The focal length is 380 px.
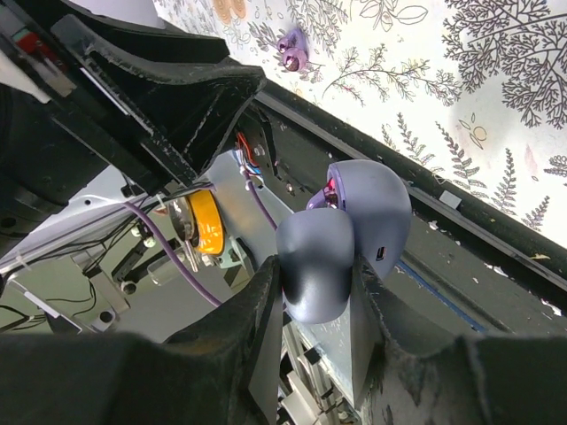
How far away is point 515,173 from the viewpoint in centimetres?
17.3

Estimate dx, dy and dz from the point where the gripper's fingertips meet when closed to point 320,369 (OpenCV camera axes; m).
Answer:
(0.063, 0.302, 0.628)

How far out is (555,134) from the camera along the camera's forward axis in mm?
148

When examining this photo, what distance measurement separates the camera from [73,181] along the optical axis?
0.197m

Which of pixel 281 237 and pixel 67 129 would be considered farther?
pixel 67 129

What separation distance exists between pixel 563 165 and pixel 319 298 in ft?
0.390

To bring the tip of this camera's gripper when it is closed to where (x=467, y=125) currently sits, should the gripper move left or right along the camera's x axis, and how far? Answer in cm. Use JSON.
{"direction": "right", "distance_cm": 8.0}

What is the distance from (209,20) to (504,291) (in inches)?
15.24

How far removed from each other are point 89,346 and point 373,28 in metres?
0.222

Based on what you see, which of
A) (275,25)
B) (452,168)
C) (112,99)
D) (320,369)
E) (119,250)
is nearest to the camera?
(112,99)

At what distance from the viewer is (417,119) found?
214 millimetres

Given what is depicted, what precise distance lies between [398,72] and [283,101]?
16.8cm

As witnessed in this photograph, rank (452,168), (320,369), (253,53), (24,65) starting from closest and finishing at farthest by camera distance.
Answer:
(24,65) < (452,168) < (253,53) < (320,369)

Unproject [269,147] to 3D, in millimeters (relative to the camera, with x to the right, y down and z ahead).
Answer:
(-14, -71, 421)

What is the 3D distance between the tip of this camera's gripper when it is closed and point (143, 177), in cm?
11.3

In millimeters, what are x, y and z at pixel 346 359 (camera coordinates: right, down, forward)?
(100, 231, 592)

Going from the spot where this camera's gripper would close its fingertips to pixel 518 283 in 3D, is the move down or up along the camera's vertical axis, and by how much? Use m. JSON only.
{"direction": "down", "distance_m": 0.020}

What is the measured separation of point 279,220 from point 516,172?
0.381 meters

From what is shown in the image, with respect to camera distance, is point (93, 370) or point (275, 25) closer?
point (93, 370)

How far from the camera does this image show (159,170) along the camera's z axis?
0.216 meters

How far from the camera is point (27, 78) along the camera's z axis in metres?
0.151

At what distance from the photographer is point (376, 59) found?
222 mm

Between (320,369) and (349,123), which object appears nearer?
(349,123)

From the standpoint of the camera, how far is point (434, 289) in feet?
0.908

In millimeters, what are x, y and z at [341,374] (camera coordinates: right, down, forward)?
(104, 287, 669)

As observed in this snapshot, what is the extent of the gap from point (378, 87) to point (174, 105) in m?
0.119

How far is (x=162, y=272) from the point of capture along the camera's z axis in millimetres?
1188
